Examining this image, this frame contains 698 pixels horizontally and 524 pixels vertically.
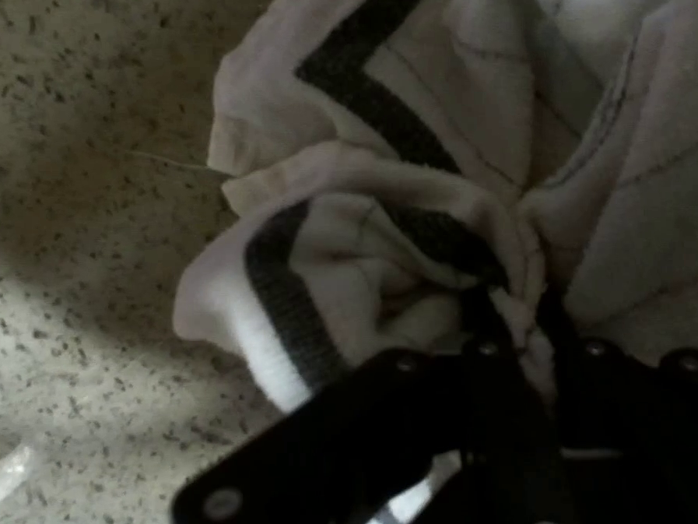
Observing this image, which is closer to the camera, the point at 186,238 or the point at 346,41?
the point at 346,41

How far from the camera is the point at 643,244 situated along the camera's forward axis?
12.7 cm

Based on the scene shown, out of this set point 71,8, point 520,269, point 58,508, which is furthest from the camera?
point 58,508

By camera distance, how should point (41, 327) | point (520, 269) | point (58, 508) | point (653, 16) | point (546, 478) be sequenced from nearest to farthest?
point (546, 478)
point (653, 16)
point (520, 269)
point (41, 327)
point (58, 508)

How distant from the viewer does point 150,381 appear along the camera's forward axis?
222 millimetres

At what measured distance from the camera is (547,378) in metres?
0.126

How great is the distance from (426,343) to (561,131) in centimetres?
6.7

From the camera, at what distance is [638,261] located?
5.08 inches

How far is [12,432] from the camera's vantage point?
24.2cm

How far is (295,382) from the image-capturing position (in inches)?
5.27

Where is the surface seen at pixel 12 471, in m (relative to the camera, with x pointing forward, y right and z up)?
(0.247, -0.136, -0.085)

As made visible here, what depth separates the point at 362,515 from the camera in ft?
0.346

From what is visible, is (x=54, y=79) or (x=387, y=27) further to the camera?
(x=54, y=79)

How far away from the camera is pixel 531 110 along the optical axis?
147mm

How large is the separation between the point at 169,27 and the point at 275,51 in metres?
0.050

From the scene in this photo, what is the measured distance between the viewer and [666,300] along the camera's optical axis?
132mm

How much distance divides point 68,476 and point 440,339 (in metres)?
0.178

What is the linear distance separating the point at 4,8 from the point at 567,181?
7.26 inches

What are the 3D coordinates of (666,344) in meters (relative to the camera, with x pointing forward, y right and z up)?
(0.133, 0.077, -0.020)

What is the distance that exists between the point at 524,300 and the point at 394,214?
4.1 cm

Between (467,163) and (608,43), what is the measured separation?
44 millimetres

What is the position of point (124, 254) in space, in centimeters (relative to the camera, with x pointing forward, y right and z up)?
(21.1, -7.9, 0.2)

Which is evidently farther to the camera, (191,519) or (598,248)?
(598,248)
